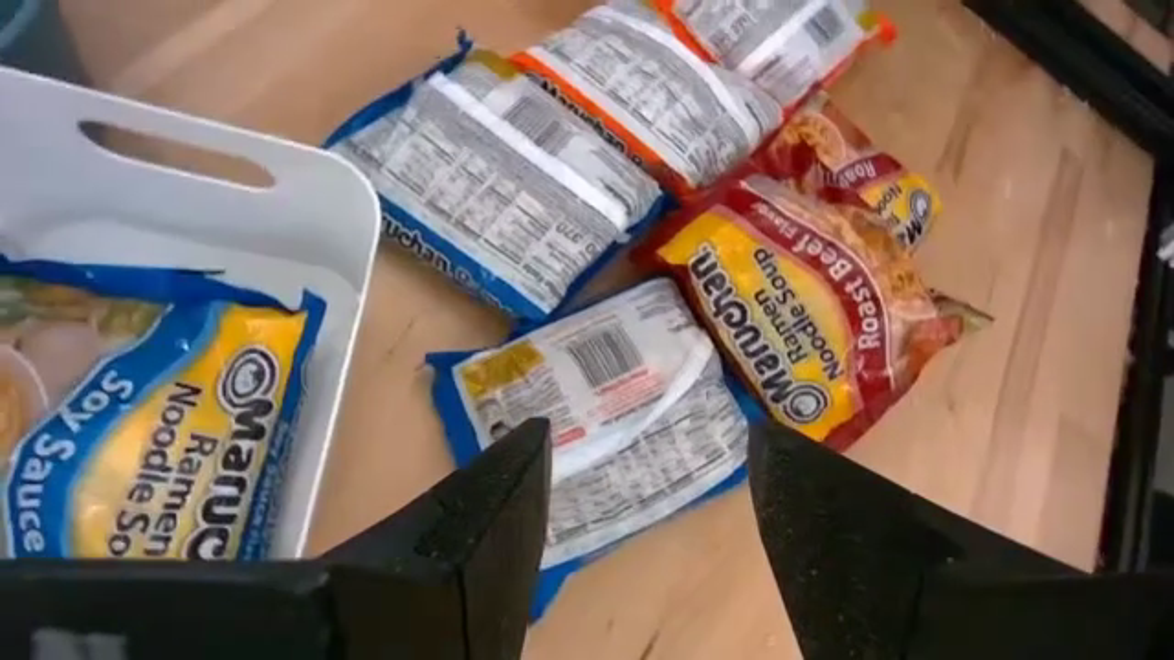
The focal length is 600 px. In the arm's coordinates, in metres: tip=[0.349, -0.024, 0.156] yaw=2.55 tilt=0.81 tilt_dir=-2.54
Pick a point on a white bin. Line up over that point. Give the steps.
White bin: pixel (99, 208)
Going straight down, the gripper lands at: (480, 519)
Offset right in the image ≈ -0.154 m
Offset up in the image ≈ 0.104 m
Image right, in the arm's axes = (cos(yaw), sin(yaw)) = (cos(2.55), sin(2.55)) = (-0.830, 0.558)
Image up, in the arm's axes = (-sin(yaw), cos(yaw)) = (-0.558, -0.830)
Move = offset right × image right + offset up × image up = -0.154 × (-0.830, 0.558) + 0.104 × (-0.558, -0.830) = (0.070, -0.172) m
Goal = tip + move = (0.349, -0.024) + (0.070, -0.172) = (0.419, -0.196) m
Length of the move = √(0.070² + (-0.172)²) = 0.186 m
Lined up before the move (within 0.02 m)? 0.186 ≥ 0.02, so no
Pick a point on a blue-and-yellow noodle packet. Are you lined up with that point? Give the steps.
Blue-and-yellow noodle packet: pixel (153, 354)
Going straight down, the gripper lands at: (480, 519)
Offset right in the image ≈ -0.124 m
Offset up in the image ≈ 0.049 m
Image right, in the arm's axes = (cos(yaw), sin(yaw)) = (cos(2.55), sin(2.55)) = (-0.830, 0.558)
Image up, in the arm's axes = (-sin(yaw), cos(yaw)) = (-0.558, -0.830)
Move = offset right × image right + offset up × image up = -0.124 × (-0.830, 0.558) + 0.049 × (-0.558, -0.830) = (0.076, -0.110) m
Goal = tip + move = (0.349, -0.024) + (0.076, -0.110) = (0.425, -0.134) m
Length of the move = √(0.076² + (-0.110)²) = 0.134 m
Lined up (within 0.02 m)? 0.134 ≥ 0.02, so no
